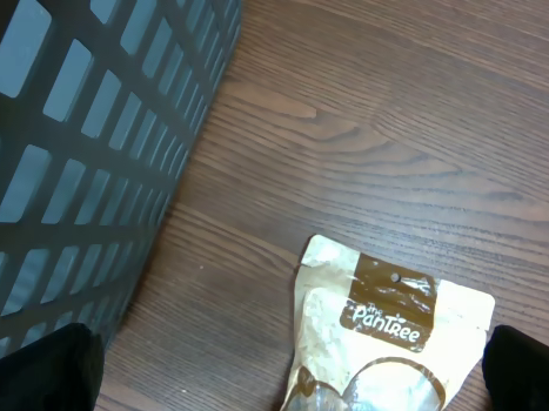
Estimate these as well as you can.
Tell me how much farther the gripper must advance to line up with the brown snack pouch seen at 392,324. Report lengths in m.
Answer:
Approximately 0.159 meters
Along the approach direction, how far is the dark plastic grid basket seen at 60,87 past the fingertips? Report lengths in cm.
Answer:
Approximately 6.5 centimeters
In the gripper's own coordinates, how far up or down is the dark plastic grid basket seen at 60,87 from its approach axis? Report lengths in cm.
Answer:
Up: 5.3 centimeters
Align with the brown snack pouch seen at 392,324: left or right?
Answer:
Right
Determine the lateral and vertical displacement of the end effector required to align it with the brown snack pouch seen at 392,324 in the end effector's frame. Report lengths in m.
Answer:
Right: 0.089 meters, down: 0.139 meters
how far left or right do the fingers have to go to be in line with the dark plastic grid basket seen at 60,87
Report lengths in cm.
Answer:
Left: 7.4 centimeters
